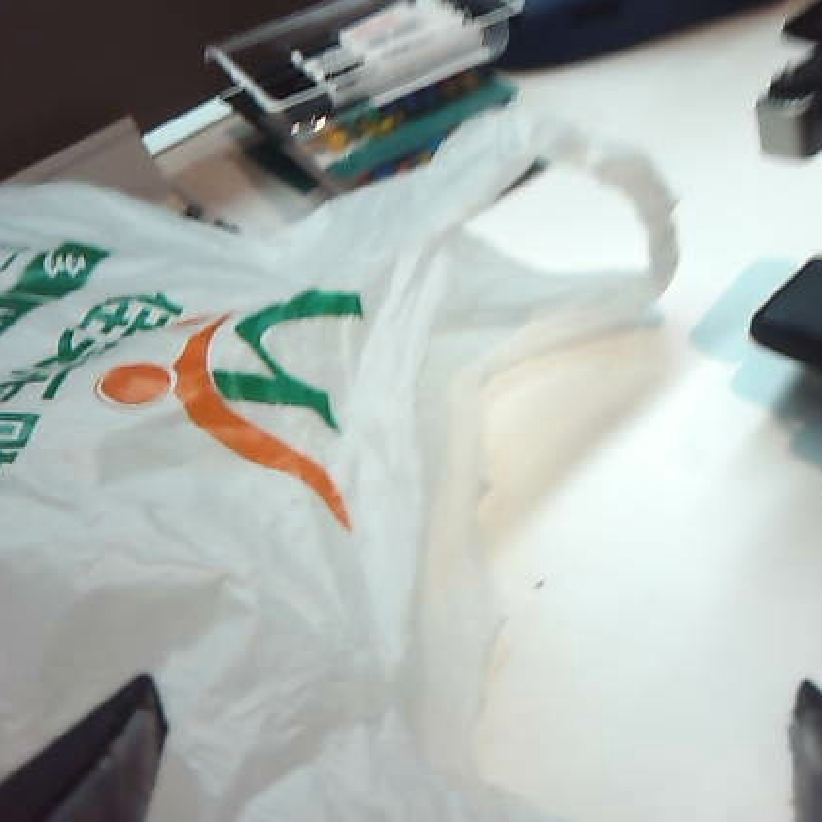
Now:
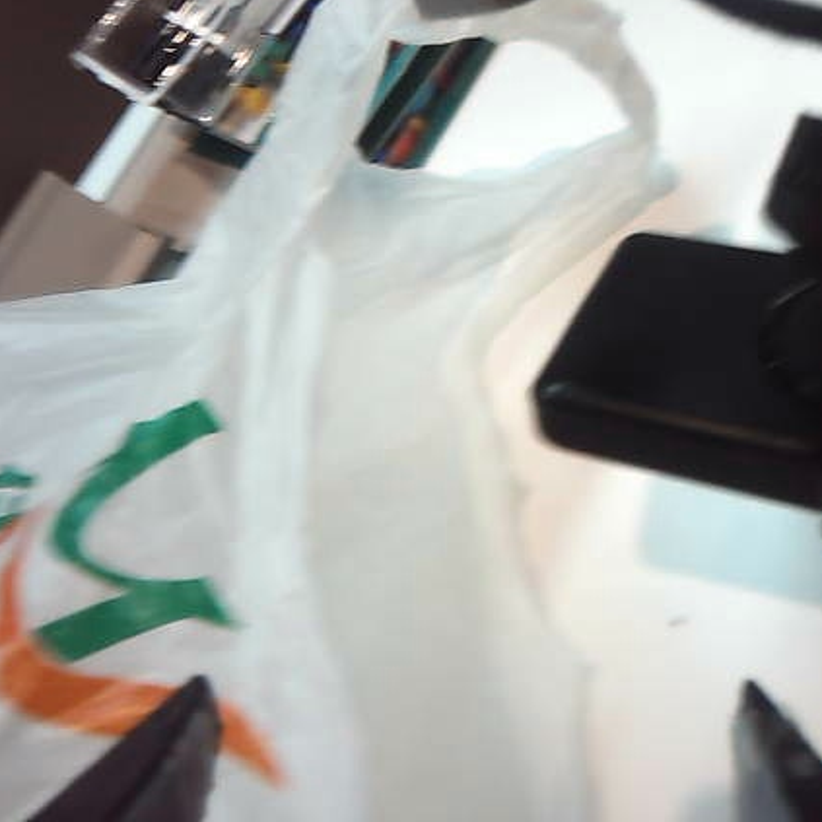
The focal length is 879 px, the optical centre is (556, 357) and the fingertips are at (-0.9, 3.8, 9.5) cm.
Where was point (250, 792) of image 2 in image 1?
[330, 523]
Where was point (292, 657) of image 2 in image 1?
[374, 462]
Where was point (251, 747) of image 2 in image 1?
[334, 499]
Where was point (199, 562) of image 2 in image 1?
[327, 384]
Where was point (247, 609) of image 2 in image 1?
[347, 423]
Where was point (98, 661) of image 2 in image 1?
[245, 407]
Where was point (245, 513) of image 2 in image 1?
[363, 372]
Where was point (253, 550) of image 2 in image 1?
[362, 393]
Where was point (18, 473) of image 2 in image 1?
[168, 301]
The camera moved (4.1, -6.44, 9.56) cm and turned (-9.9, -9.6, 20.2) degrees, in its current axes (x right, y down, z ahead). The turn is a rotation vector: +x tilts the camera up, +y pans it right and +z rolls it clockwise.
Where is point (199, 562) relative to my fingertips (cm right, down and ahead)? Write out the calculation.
Match in image 1: (327, 384)
Lens distortion: small
With the camera's turn undone = (327, 384) rotated by (9.9, 9.6, -20.2) degrees = (472, 286)
Parallax in y = 286 - 562 = -276 px
Pixels from centre = 286 - 357 = -71 px
Depth = (focal length × move down - pixels from centre × move ahead) / parallax = (879 × (-6.44) - (-71) × 9.56) / (-276) = (-5660.76 - (-678.76)) / (-276) = -4982 / (-276) = 18.1 cm
Right of the camera = (x - centre x) × depth / focal length = (199 - 556) × 18.1 / 879 = -7.4 cm
Down from the camera = (y - centre y) × depth / focal length = (562 - 357) × 18.1 / 879 = 4.2 cm
Offset = (right, down, depth) - fingertips = (-7.4, 4.2, 18.1) - (-0.9, 3.8, 9.5) = (-6.5, 0.4, 8.6) cm
Between the fingers? no
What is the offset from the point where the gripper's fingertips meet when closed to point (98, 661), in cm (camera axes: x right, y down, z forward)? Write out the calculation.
Match in image 1: (245, 407)
Lens distortion: small
With the camera's turn undone = (245, 407) rotated by (9.9, 9.6, -20.2) degrees = (410, 333)
Parallax in y = 333 - 661 = -328 px
Pixels from centre = 333 - 357 = -24 px
Depth = (focal length × move down - pixels from centre × move ahead) / parallax = (879 × (-6.44) - (-24) × 9.56) / (-328) = (-5660.76 - (-229.44)) / (-328) = -5431.32 / (-328) = 16.6 cm
Right of the camera = (x - centre x) × depth / focal length = (98 - 556) × 16.6 / 879 = -8.6 cm
Down from the camera = (y - centre y) × depth / focal length = (661 - 357) × 16.6 / 879 = 5.7 cm
Offset = (right, down, depth) - fingertips = (-8.6, 5.7, 16.6) - (-0.9, 3.8, 9.5) = (-7.7, 1.9, 7.1) cm
Between the fingers? no
